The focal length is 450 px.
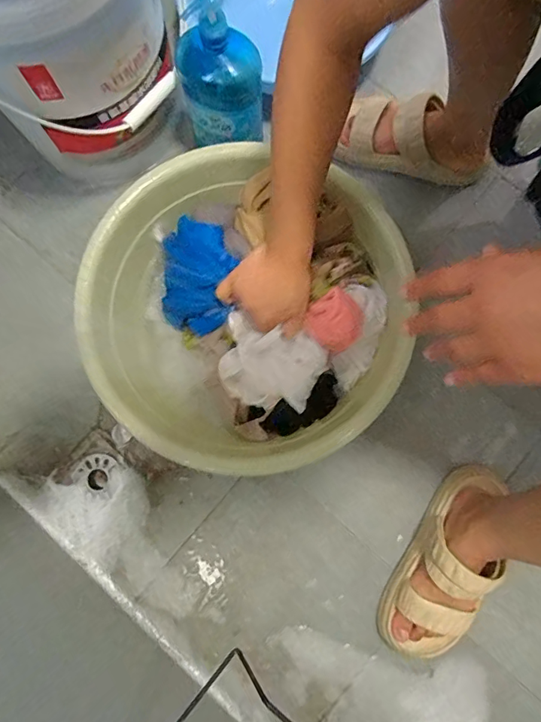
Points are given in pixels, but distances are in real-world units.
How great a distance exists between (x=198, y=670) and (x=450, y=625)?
0.335 meters

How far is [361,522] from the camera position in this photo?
65.5 cm

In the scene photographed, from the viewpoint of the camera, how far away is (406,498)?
660 millimetres

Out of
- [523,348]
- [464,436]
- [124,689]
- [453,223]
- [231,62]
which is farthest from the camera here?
[453,223]

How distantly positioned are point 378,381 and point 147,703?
1.479 ft

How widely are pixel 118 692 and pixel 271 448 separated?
30.9cm

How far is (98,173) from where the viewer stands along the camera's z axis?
2.307 feet

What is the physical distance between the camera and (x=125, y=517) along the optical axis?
2.144ft

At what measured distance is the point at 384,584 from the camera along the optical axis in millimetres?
623

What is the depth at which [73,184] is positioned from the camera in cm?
72.2

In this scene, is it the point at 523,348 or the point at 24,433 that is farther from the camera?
the point at 24,433

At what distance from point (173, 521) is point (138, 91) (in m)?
0.590

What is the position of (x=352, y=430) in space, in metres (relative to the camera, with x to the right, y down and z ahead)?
(0.093, 0.079, 0.516)

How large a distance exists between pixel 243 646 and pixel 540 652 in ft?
1.309

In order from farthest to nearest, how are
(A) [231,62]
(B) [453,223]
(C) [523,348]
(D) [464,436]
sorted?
(B) [453,223] → (D) [464,436] → (A) [231,62] → (C) [523,348]

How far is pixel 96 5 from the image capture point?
0.447m

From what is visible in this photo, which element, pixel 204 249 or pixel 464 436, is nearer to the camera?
pixel 204 249

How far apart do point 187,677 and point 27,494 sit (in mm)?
336

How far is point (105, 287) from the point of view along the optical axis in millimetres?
571

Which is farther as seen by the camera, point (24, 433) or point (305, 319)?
point (24, 433)

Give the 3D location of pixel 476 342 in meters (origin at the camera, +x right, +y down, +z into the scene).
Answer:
(0.125, -0.012, 0.276)

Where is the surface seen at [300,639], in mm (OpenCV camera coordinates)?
(41, 380, 618)

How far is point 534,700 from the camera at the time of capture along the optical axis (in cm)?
58.8
